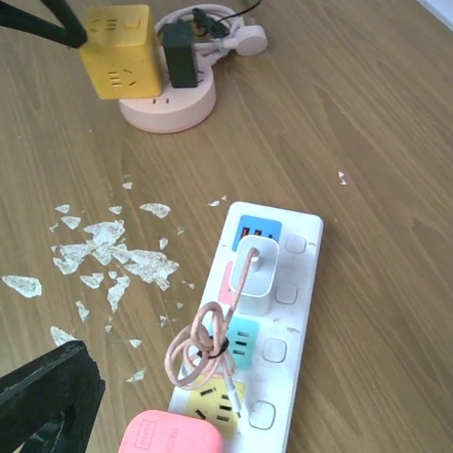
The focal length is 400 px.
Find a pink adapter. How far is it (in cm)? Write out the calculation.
Position in the image: (164, 440)
Edges: (123, 439), (221, 439)
Apparent span = 221 - 123 = 98 px
True span ≈ 5.6 cm
Depth = focal length × true span / apparent span = 400 × 5.6 / 98 = 22.9 cm
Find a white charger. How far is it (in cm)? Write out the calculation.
Position in the image: (255, 299)
Edges: (246, 313), (259, 235)
Apparent span = √((259 - 246)² + (313 - 235)²) = 79 px
True span ≈ 5.5 cm
Depth = focal length × true span / apparent span = 400 × 5.5 / 79 = 27.8 cm
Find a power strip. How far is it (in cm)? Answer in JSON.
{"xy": [266, 344], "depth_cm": 27.5}
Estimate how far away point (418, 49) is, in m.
0.49
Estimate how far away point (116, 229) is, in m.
0.35
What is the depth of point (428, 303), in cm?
32.9
